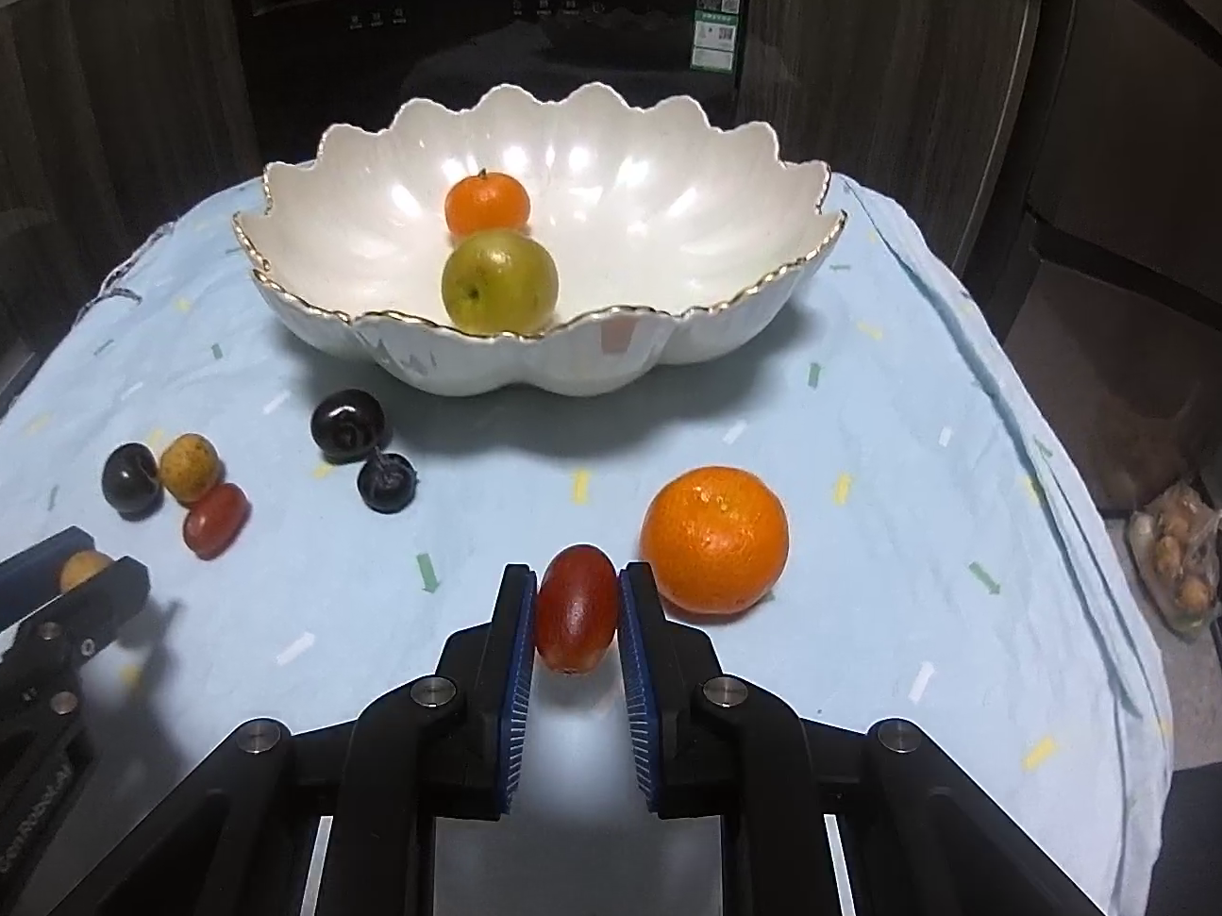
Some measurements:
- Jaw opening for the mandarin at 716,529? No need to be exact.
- around 0.04 m
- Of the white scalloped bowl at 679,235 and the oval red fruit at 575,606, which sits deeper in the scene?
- the white scalloped bowl
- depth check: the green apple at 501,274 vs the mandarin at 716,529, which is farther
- the green apple
